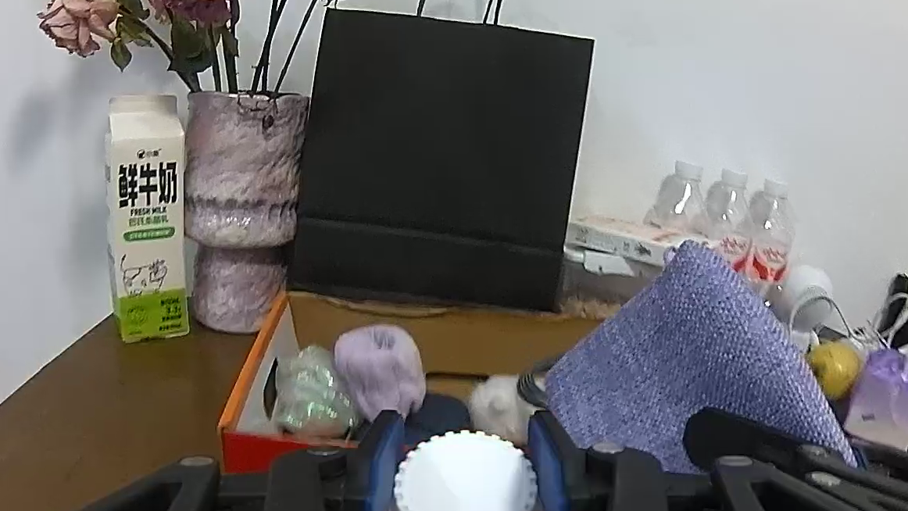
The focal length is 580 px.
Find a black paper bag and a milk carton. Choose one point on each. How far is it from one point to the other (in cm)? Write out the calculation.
Black paper bag: pixel (438, 167), depth ≈ 52.8 cm
Milk carton: pixel (146, 222), depth ≈ 48.2 cm
Difference across the image ≈ 27.6 cm
Depth difference = 52.8 − 48.2 = 4.6 cm
Total distance = √(difference across the image² + depth difference²) = √(27.6² + 4.6²) = 28.0 cm
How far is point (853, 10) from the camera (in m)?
0.585
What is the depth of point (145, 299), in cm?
50.2
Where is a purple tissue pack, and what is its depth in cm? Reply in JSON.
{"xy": [893, 404], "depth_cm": 46.2}
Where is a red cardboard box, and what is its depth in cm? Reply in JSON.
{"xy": [252, 376], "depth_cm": 35.2}
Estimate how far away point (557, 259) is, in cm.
55.0
